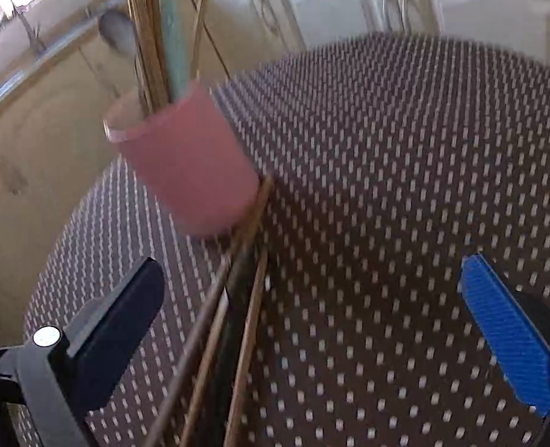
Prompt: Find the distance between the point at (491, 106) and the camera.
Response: Approx. 26.2 cm

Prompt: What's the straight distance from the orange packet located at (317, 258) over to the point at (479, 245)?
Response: Orange packet not found

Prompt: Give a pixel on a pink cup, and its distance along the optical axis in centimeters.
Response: (185, 167), 24.4 cm

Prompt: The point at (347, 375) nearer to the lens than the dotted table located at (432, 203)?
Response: Yes

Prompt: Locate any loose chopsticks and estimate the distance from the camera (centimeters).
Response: (202, 375), 21.7 cm

